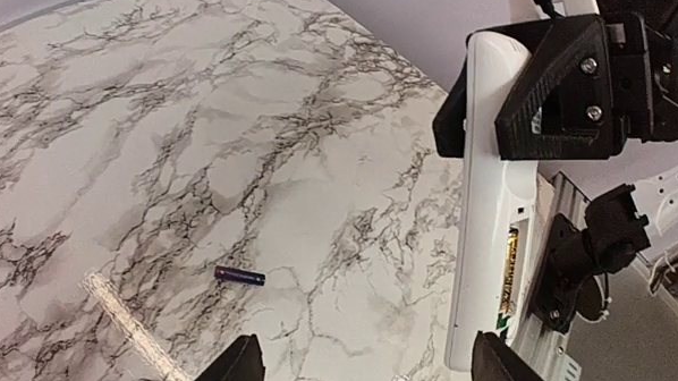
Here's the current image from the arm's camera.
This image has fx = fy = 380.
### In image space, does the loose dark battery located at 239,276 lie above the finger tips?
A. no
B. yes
B.

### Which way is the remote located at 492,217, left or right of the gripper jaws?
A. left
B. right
B.

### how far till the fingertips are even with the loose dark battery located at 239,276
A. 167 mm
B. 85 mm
A.

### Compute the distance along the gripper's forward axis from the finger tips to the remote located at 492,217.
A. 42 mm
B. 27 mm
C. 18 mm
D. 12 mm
A.

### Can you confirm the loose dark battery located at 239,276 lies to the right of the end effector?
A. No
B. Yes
A.

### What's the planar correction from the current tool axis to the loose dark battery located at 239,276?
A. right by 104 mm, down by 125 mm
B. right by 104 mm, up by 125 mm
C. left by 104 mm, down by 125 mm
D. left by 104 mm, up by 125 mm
C.

